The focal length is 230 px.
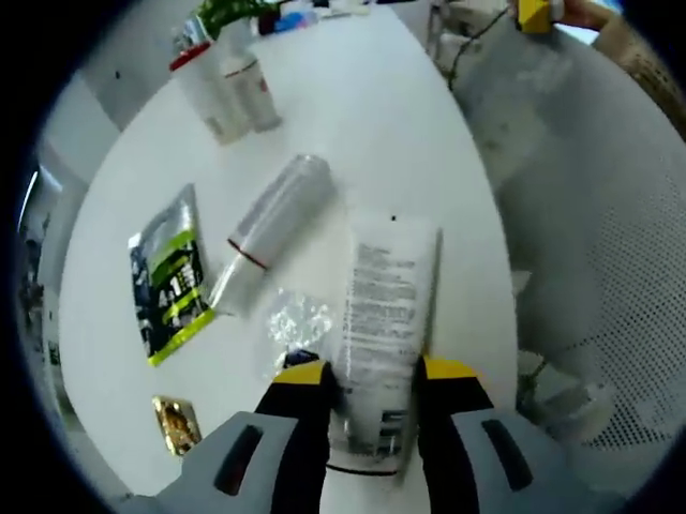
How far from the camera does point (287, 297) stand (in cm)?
14.1

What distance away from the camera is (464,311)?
0.436 ft

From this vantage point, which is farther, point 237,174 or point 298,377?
point 237,174

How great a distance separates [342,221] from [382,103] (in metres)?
0.15

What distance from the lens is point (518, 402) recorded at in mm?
113

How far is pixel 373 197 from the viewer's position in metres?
0.16

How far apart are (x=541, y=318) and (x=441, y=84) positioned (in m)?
0.29

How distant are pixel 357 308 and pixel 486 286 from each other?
8.8 centimetres

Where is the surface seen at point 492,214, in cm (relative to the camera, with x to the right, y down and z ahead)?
(9.8, -3.8, 15.3)

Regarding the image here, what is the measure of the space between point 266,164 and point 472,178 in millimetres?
181

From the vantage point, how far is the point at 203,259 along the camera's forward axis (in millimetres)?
155

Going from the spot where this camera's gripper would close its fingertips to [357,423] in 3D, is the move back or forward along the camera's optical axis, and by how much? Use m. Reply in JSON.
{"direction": "back", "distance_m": 0.031}

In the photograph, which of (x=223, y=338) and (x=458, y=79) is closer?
(x=223, y=338)

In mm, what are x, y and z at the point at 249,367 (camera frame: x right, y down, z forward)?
(-78, 70, 127)

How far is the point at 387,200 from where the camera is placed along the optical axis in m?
0.16

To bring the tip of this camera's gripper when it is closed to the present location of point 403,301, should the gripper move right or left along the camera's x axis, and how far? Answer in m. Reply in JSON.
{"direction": "right", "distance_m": 0.022}

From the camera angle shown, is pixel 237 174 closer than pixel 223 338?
No

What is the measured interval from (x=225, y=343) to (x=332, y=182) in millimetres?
145

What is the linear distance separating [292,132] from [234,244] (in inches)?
5.53

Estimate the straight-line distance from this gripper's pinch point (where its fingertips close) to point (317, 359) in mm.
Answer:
27

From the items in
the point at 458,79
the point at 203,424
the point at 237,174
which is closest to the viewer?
the point at 203,424

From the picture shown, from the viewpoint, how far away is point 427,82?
21.8 cm

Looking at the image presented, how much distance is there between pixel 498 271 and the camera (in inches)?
5.48

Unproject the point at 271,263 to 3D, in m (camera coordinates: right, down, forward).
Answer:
(-0.064, 0.000, 0.147)

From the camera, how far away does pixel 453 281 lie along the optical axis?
5.48 inches

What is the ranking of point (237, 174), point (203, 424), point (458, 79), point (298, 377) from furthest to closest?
point (458, 79), point (237, 174), point (203, 424), point (298, 377)

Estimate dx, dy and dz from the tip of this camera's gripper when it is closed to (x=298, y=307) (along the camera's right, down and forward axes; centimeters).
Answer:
(-4.0, -2.3, 1.4)
